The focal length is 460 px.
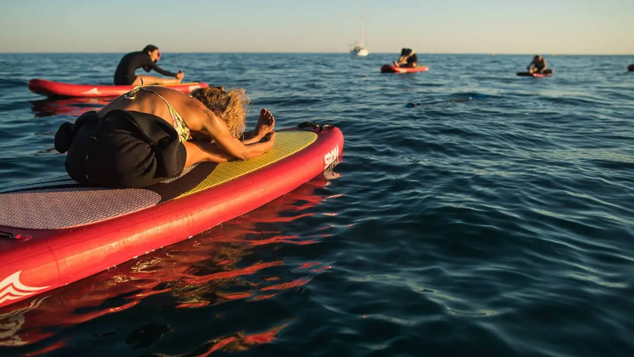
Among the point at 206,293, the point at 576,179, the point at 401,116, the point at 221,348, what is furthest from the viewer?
the point at 401,116

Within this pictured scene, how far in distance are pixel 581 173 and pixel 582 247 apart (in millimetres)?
2665

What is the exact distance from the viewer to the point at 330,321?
2.89 m

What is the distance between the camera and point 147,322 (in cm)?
280

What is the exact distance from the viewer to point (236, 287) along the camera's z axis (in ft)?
10.7

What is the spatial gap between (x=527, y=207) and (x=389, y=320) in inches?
112

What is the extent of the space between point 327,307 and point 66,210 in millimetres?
2176

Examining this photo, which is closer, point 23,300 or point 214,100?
point 23,300

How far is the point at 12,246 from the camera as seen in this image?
2974mm

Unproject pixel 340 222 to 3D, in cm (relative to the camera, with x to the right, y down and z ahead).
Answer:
(23, 43, 455)

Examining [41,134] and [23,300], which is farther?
[41,134]

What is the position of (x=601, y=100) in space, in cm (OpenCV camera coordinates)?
(894, -247, 1463)

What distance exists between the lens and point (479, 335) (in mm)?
2774

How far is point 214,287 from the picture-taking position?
3269 millimetres

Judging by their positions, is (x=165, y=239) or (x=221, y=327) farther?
(x=165, y=239)

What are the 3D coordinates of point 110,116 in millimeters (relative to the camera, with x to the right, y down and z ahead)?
(-1618, -480, 3513)

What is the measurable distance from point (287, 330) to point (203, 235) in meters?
1.65

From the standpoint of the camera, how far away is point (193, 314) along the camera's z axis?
2.91 metres

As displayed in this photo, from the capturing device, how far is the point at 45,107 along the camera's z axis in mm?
11734

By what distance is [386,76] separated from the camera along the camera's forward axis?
26002 millimetres

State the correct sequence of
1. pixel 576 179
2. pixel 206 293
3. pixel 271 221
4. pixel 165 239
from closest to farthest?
1. pixel 206 293
2. pixel 165 239
3. pixel 271 221
4. pixel 576 179

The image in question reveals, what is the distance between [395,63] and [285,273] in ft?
87.0

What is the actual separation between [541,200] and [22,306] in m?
5.07
